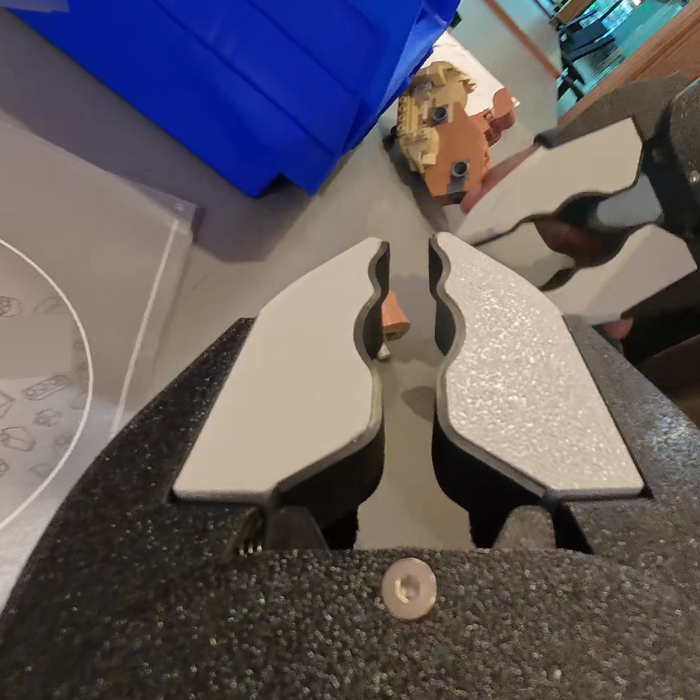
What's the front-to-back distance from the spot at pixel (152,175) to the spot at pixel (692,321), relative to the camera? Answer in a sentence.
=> Behind the spot at pixel (152,175), at a greater camera distance, sits the spot at pixel (692,321), by 17.1 cm.
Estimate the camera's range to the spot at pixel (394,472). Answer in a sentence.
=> The depth of the spot at pixel (394,472) is 19.5 cm.
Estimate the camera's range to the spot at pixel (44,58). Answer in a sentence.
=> Measured from the camera, the spot at pixel (44,58) is 18.3 cm away.
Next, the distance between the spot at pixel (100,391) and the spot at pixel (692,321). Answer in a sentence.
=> A string stretched from the spot at pixel (100,391) to the spot at pixel (692,321) would measure 42.5 cm.
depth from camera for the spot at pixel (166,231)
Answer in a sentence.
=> Seen from the camera, the spot at pixel (166,231) lies at a depth of 17.7 cm.
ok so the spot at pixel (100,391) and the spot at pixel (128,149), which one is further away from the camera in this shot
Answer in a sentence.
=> Of the spot at pixel (100,391) and the spot at pixel (128,149), the one sitting further away is the spot at pixel (128,149).
